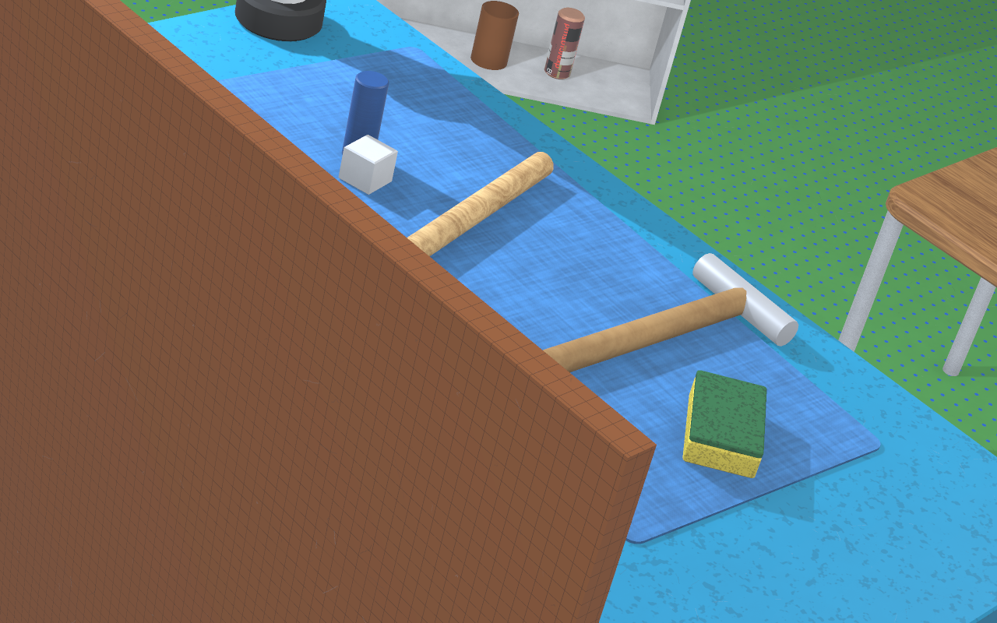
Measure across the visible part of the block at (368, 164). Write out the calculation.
Real size ≈ 5.2 cm
Opposite edges: (343, 151), (392, 177)
Size in pixels = √((392 - 343)² + (177 - 151)²) = 55 px
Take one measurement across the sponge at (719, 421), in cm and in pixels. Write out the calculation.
Real size ≈ 6.3 cm
Opposite edges: (687, 414), (764, 433)
Size in pixels = √((764 - 687)² + (433 - 414)²) = 79 px
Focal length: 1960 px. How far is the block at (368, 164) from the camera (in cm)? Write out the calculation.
Depth = focal length · real size / size in pixels = 1960 · 5.2 / 55 = 185.3 cm
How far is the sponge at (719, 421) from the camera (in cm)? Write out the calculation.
Depth = focal length · real size / size in pixels = 1960 · 6.3 / 79 = 156.3 cm
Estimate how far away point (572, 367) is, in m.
1.614
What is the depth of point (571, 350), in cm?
161.4
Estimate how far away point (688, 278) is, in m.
1.780
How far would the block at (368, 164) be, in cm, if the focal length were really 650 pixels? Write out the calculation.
Depth = focal length · real size / size in pixels = 650 · 5.2 / 55 = 61.5 cm
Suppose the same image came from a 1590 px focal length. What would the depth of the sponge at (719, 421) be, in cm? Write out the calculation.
Depth = focal length · real size / size in pixels = 1590 · 6.3 / 79 = 126.8 cm
